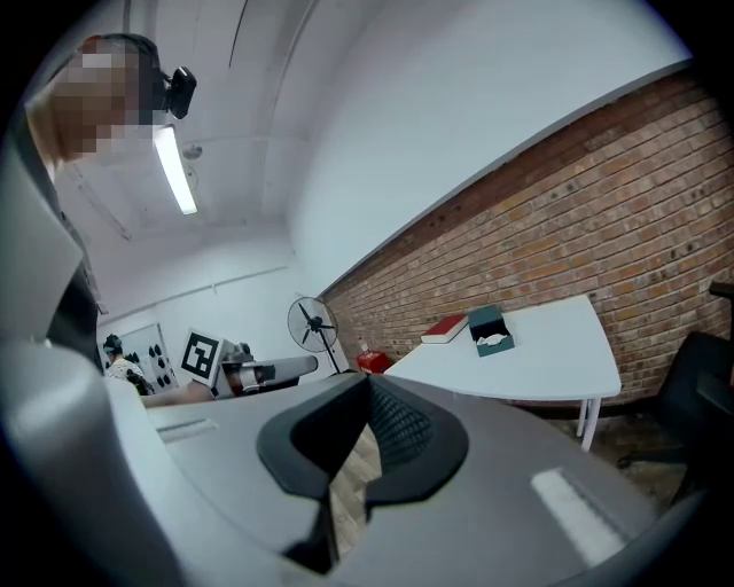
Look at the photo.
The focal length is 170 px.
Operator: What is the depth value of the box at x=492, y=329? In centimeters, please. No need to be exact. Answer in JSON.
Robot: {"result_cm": 62}
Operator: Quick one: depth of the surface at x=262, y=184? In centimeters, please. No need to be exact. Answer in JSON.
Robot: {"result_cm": 202}
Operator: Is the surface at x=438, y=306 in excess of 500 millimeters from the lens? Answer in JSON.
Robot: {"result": true}
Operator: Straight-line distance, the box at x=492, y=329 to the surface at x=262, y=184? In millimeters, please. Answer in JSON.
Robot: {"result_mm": 2996}
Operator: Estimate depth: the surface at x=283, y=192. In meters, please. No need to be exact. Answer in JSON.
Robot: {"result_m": 2.36}
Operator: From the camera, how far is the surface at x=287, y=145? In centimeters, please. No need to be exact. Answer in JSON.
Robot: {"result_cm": 159}
